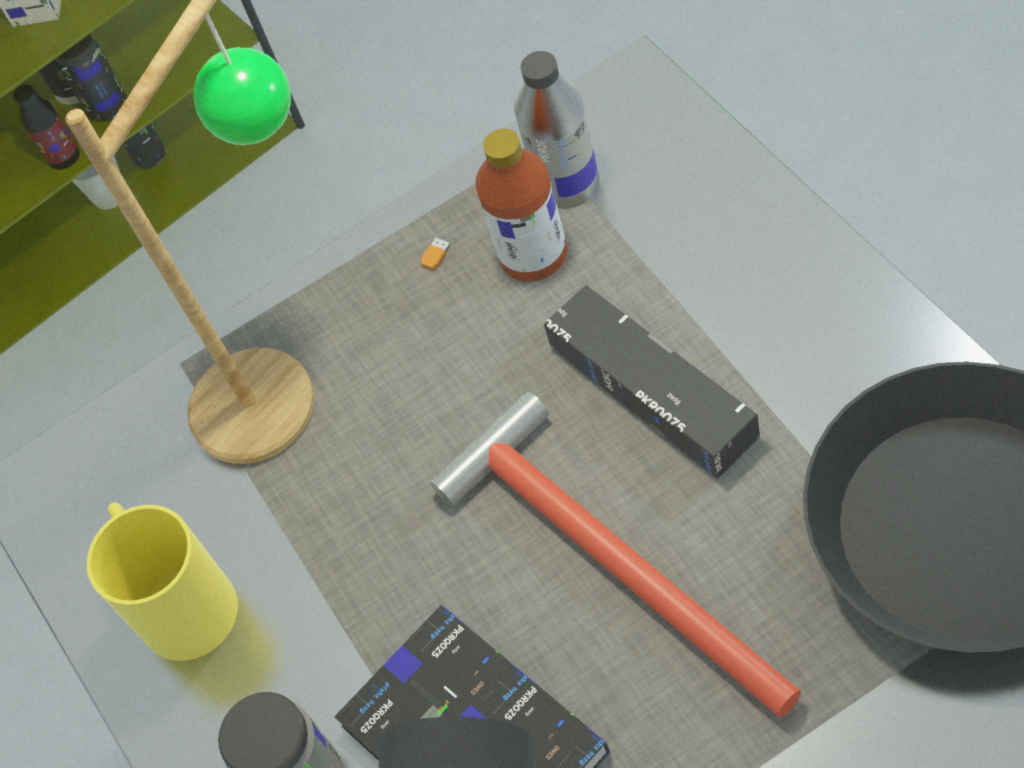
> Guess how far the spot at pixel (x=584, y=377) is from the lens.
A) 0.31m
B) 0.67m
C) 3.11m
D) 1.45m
D)
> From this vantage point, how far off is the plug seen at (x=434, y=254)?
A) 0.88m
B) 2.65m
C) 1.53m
C)
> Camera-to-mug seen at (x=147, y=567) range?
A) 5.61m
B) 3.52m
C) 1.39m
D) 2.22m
C)
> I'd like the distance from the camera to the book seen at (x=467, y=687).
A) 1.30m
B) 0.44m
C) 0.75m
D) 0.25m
A)
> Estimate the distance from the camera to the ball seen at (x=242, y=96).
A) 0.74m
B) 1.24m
B)
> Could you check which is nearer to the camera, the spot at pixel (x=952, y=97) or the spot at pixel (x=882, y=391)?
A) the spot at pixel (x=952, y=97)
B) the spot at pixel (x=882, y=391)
B)
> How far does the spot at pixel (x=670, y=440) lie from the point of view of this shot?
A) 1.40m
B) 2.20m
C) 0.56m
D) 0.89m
A)
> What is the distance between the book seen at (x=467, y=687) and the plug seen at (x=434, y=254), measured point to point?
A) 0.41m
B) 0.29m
A)
